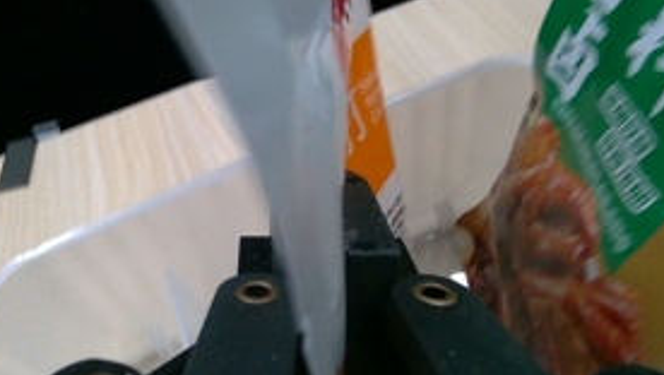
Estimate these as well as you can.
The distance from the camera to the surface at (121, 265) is 0.199m.
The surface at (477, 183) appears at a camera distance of 0.270m.
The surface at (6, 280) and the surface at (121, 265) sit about 0.042m from each other.
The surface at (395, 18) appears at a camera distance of 0.387m.
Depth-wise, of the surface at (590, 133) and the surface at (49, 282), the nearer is the surface at (590, 133).
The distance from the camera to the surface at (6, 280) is 0.174m.
